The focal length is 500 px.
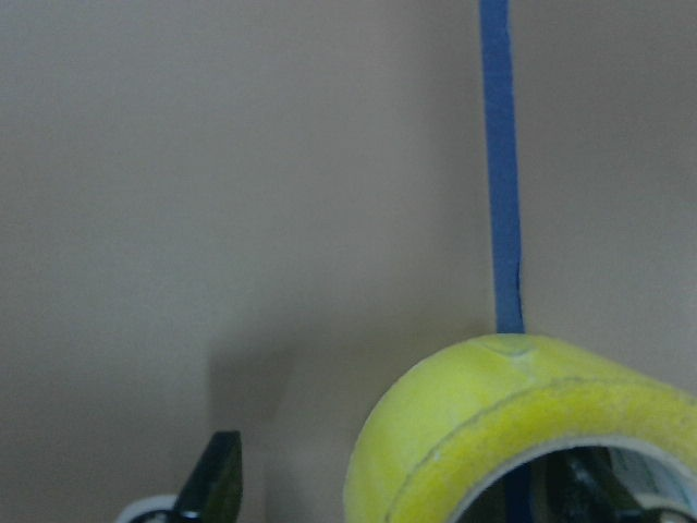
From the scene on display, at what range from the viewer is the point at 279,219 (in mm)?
163

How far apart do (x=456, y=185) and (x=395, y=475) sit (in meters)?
0.092

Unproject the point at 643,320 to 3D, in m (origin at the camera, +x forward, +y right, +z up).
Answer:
(0.177, 0.102, -0.020)

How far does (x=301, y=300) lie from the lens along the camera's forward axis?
165 mm

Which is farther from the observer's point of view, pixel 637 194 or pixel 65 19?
pixel 637 194

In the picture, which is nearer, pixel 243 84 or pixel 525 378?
pixel 525 378

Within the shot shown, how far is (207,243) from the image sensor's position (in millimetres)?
161

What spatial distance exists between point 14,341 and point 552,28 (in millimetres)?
200

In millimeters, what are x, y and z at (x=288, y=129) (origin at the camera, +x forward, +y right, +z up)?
(161, -20, 43)

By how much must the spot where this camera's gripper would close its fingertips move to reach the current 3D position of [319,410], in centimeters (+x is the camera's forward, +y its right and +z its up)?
(0.8, -2.3, 0.9)

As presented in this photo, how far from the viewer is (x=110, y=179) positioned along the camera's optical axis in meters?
0.157

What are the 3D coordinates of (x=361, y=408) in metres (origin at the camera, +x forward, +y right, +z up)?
(0.170, 0.003, -0.049)

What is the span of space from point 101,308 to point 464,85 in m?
0.137

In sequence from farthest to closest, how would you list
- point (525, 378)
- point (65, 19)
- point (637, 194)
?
point (637, 194), point (65, 19), point (525, 378)

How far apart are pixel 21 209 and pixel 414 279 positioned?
12.5 centimetres

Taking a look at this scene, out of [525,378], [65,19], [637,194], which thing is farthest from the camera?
[637,194]

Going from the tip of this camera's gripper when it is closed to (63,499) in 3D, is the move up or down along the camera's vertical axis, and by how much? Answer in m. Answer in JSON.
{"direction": "down", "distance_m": 0.019}

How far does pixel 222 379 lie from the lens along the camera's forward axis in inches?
6.48

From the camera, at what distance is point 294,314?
16.5 centimetres

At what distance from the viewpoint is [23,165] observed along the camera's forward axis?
0.507 feet

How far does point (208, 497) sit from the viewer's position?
0.114 m

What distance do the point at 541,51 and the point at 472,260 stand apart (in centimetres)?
7.3

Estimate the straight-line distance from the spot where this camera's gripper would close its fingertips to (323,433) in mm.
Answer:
23

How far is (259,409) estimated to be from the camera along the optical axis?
16.6 cm

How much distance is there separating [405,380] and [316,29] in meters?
0.116

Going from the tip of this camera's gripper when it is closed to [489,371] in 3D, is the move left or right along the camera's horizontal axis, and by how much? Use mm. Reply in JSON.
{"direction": "right", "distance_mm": 27}
